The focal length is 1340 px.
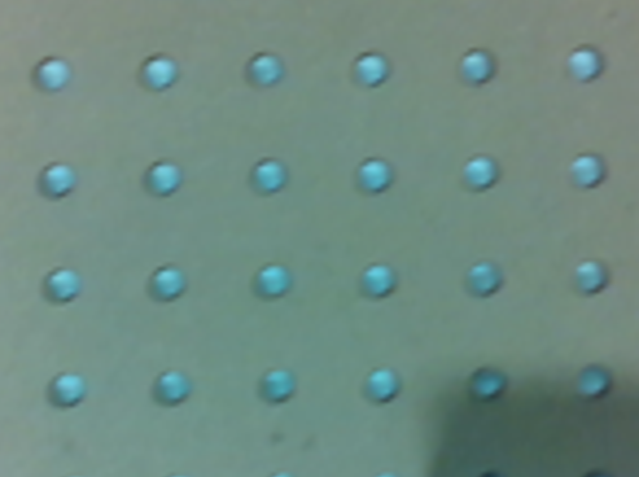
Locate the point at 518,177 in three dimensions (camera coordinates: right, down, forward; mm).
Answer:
(48, -15, 327)

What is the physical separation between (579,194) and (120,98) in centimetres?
11.3

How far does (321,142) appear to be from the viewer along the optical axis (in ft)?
1.070

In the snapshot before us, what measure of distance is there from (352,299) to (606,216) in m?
0.064

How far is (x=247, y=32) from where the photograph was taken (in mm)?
327

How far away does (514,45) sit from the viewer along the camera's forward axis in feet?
1.078

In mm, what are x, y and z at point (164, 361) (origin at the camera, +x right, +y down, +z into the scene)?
(-37, 29, 320)

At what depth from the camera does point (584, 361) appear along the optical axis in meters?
0.324

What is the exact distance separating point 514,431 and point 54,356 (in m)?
0.112

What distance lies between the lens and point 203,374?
319 mm

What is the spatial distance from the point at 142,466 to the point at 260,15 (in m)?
0.112

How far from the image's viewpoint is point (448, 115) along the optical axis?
32.7cm

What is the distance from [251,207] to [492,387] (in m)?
0.072

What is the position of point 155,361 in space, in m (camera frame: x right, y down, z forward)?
(-0.039, 0.029, 0.320)

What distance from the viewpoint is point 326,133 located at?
1.071 ft

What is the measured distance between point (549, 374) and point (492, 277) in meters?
0.027

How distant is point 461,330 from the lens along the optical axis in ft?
1.060

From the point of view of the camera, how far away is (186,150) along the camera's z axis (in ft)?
1.067
